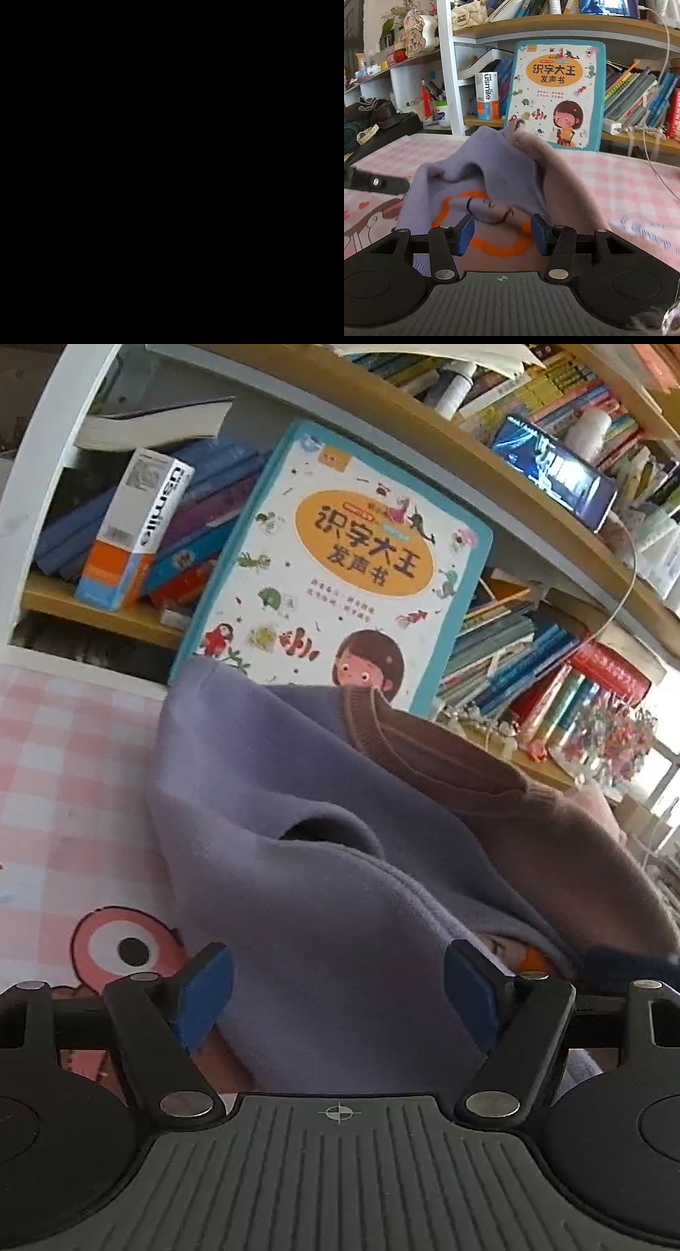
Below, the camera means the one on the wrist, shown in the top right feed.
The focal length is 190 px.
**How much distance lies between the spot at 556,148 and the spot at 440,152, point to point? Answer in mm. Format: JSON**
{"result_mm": 283}

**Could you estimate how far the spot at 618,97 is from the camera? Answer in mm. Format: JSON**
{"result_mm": 426}

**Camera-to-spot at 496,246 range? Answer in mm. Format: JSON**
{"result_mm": 192}

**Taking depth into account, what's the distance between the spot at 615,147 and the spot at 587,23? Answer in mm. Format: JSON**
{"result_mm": 317}

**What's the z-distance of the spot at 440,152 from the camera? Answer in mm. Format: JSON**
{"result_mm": 463}

